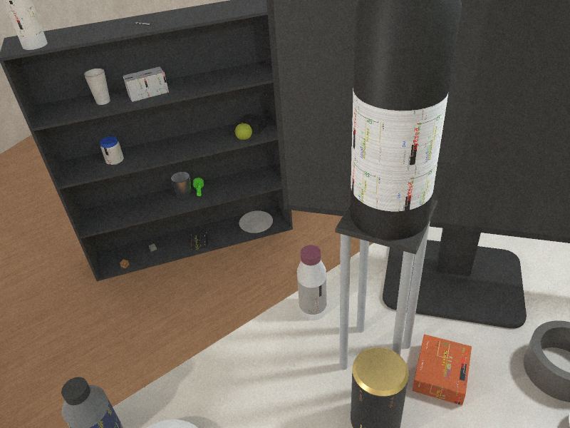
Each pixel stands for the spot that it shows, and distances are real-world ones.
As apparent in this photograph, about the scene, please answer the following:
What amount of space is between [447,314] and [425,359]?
10.8 cm

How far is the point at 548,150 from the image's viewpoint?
2.178 ft

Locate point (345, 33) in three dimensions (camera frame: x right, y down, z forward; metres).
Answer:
(0.075, -0.225, 0.635)

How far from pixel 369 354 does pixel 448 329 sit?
22.3 centimetres

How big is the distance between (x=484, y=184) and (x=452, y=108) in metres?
0.129

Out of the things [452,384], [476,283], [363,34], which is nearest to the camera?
[363,34]

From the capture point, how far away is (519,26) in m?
0.578

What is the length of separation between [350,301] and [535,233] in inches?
11.77

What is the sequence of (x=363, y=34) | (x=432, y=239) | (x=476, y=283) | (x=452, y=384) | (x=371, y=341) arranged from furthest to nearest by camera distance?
(x=432, y=239) > (x=476, y=283) > (x=371, y=341) > (x=452, y=384) > (x=363, y=34)

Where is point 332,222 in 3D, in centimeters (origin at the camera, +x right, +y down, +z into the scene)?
(22.4, 4.2, 240.7)

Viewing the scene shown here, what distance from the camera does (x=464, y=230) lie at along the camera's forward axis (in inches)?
30.81

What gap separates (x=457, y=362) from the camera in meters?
0.707

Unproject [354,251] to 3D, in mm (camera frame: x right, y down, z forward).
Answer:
(308, 166, 2251)

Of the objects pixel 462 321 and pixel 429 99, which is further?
pixel 462 321

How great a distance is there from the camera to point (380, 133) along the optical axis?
1.537 ft

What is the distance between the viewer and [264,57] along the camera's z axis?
79.87 inches

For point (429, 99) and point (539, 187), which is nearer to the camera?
point (429, 99)

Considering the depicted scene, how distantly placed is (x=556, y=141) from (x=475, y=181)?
114 mm

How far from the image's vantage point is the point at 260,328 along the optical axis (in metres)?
0.809

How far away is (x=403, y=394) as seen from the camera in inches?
23.56

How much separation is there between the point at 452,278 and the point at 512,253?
128 millimetres

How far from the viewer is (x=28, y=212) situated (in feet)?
8.600

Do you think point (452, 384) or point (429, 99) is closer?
point (429, 99)
